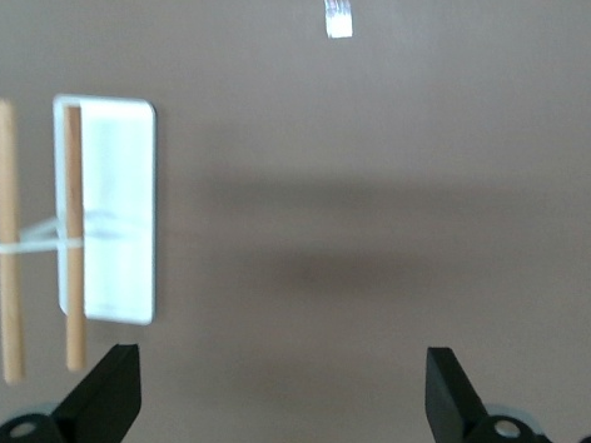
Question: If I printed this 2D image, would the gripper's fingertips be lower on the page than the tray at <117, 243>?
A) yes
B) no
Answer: A

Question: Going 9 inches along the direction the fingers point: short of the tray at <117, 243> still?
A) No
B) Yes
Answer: B

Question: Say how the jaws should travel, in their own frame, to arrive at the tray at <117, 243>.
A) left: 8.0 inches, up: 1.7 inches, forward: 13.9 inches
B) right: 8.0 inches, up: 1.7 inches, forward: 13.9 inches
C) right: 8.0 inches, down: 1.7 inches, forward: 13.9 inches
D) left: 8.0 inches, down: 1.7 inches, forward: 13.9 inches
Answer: D

